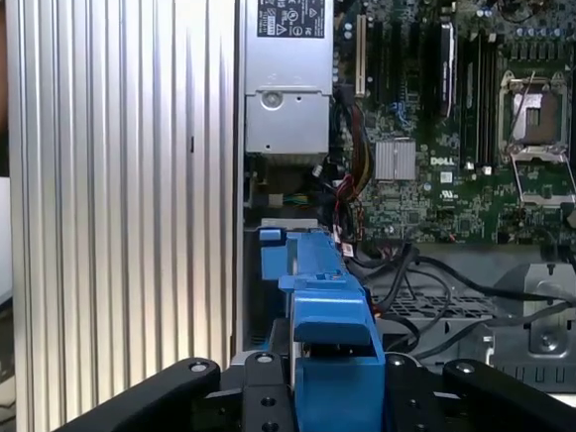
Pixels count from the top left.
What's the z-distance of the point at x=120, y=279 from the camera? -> 0.456 meters
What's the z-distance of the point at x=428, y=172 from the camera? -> 0.438 meters
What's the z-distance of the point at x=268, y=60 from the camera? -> 0.289 meters
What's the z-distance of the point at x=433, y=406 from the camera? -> 0.093 meters
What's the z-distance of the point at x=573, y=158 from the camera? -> 0.435 meters
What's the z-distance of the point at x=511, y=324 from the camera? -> 0.328 meters
